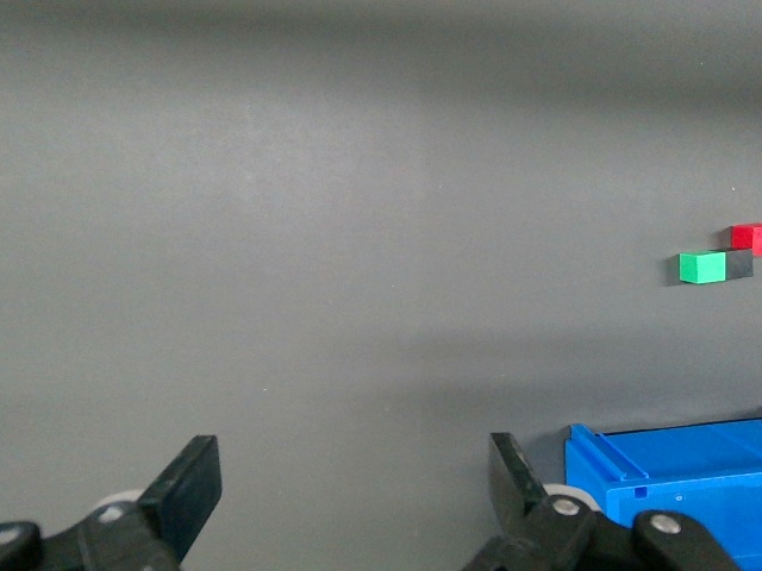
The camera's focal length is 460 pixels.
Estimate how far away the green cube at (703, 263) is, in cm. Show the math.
True size ≈ 3.9 cm
Opposite edges: (703, 251), (703, 283)
Size in the image = 283 - 251 = 32 px
Distance from the camera = focal length · true size / size in the image = 460 · 3.9 / 32 = 56.1 cm
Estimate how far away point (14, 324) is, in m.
0.571
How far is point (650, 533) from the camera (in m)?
0.094
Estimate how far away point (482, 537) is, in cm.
63.5
